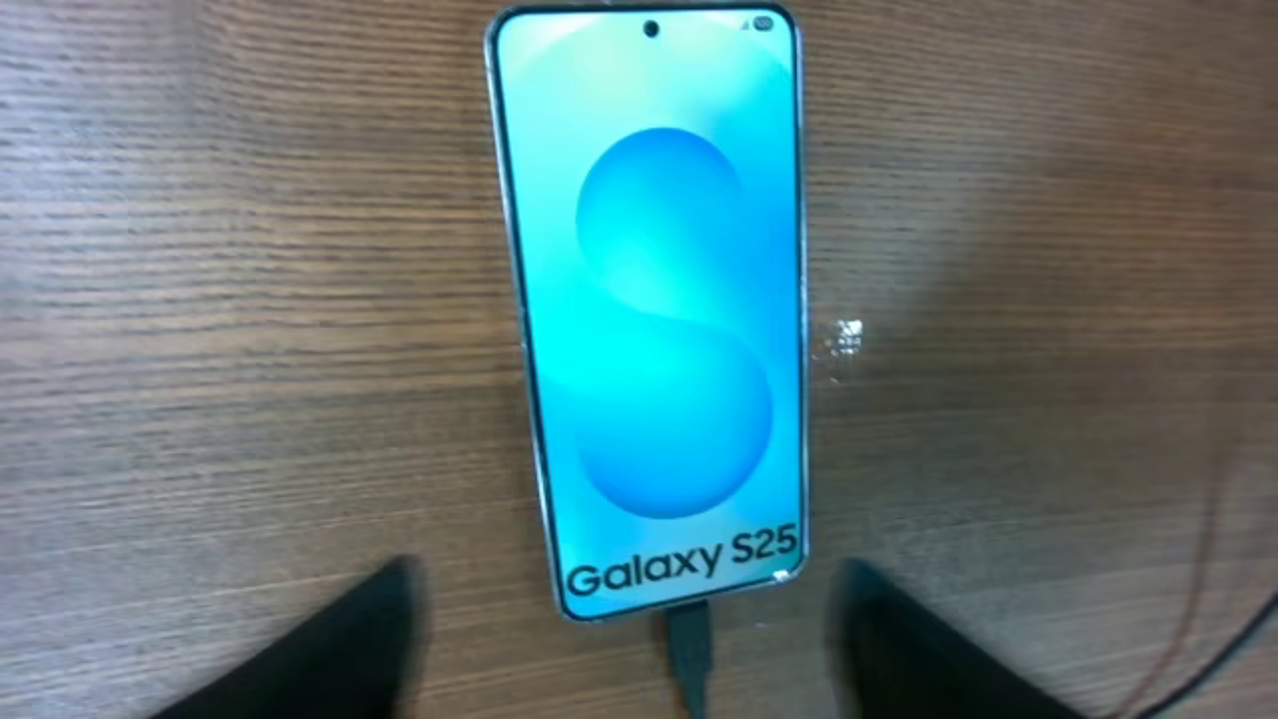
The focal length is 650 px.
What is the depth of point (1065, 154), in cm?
18.6
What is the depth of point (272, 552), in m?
0.150
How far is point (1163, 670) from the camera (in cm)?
25.1
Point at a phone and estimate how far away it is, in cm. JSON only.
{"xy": [649, 92], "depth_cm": 14.2}
